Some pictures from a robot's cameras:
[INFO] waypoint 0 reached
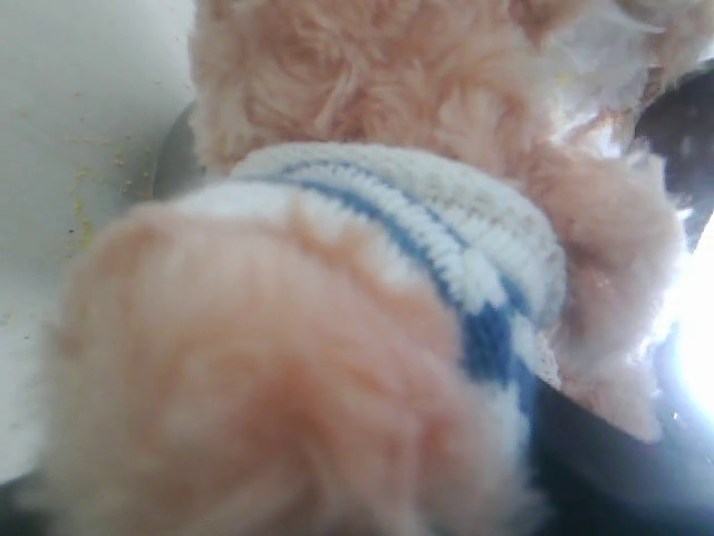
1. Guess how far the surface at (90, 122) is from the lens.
21.1cm
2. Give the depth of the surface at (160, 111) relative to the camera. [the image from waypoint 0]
24.9cm
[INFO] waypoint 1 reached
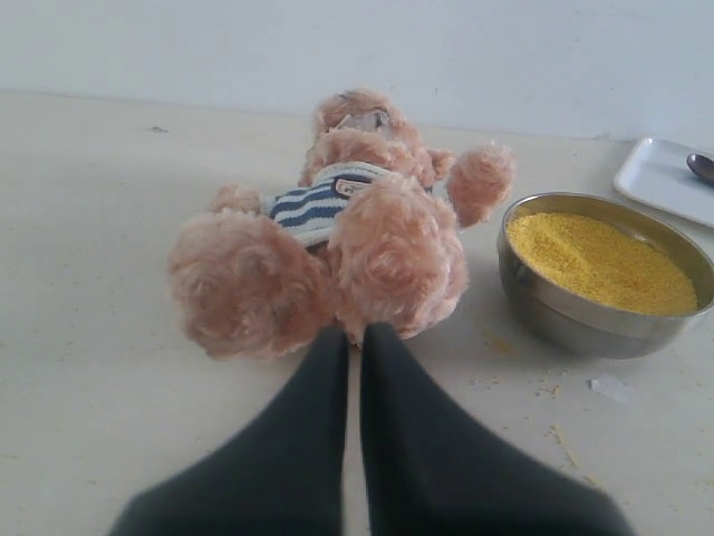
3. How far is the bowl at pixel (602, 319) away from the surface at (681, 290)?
9.4cm
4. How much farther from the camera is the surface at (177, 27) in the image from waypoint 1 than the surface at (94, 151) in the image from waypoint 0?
39.2cm
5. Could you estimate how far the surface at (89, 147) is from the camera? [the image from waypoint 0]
21.1cm
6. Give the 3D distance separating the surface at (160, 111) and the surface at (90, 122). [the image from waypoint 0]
4.2cm
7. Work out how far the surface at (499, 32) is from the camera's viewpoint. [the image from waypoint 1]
61.9cm
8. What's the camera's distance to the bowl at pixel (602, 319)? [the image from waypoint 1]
32.8cm
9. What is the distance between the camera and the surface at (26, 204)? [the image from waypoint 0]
18.5cm
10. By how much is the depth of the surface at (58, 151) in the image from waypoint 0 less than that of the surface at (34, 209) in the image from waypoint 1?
26.0cm
